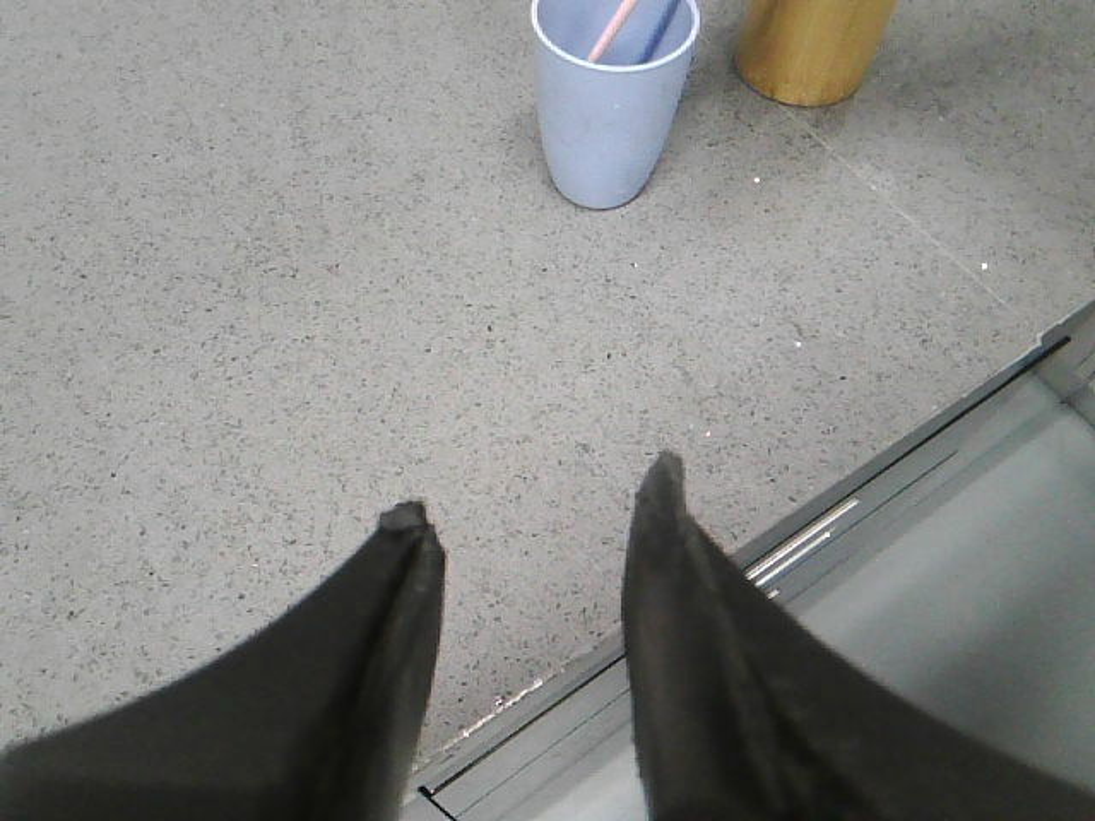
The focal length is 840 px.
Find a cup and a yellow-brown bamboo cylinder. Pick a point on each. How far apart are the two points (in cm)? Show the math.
Cup: at (606, 112), depth ≈ 39.3 cm
Yellow-brown bamboo cylinder: at (804, 50), depth ≈ 48.3 cm
Gap across the image ≈ 13.5 cm
Depth gap = 48.3 - 39.3 = 9.0 cm
Distance = √(gap across the image² + depth gap²) = √(13.5² + 9.0²) = 16.2 cm
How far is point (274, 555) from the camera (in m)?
0.364
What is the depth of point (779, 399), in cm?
40.8
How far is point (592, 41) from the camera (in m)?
0.441
